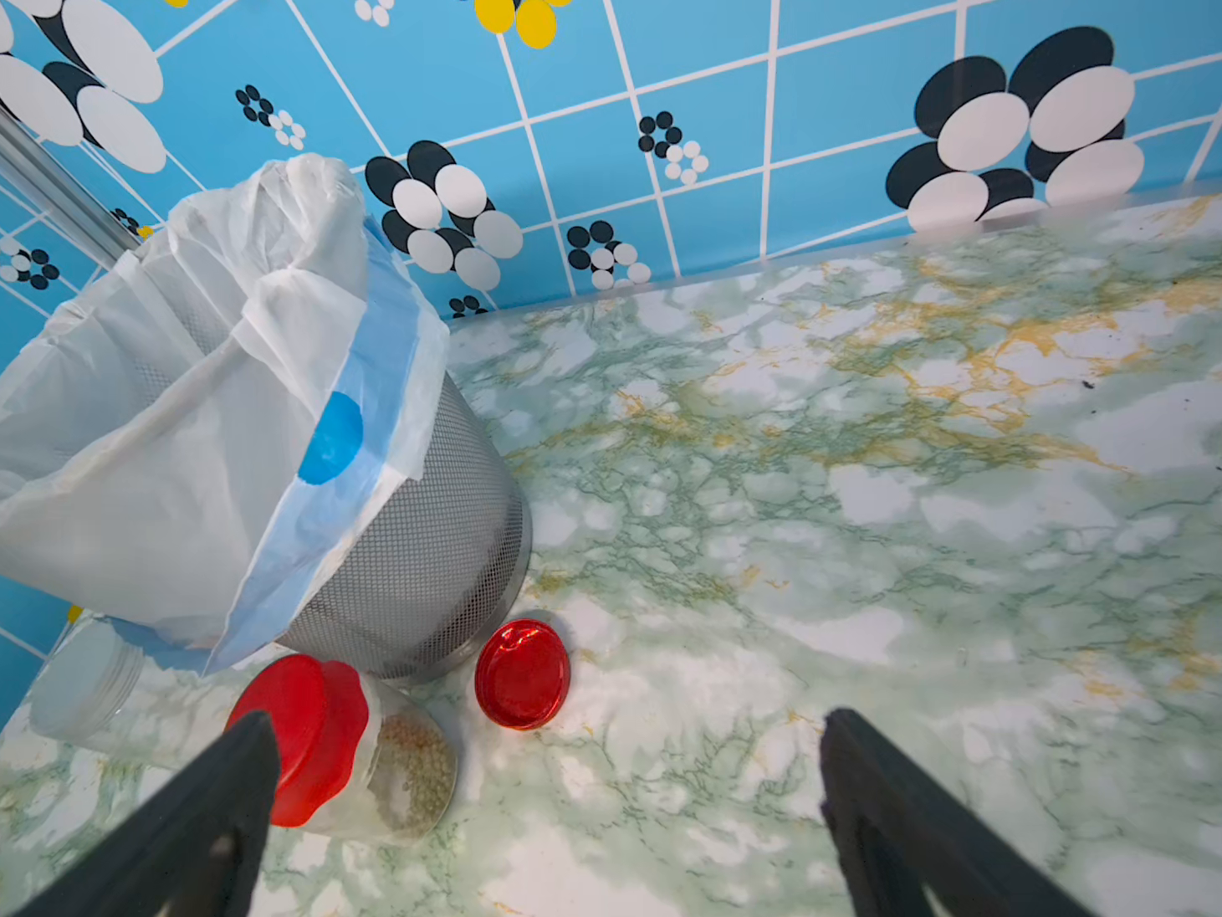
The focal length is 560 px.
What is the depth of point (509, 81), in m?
0.49
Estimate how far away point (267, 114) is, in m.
0.57
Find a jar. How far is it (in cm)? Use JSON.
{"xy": [365, 752], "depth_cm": 28.5}
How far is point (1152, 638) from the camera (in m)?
0.27
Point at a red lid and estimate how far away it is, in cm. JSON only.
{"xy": [310, 696], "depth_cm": 27.8}
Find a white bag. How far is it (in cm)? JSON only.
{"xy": [115, 484], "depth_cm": 20.7}
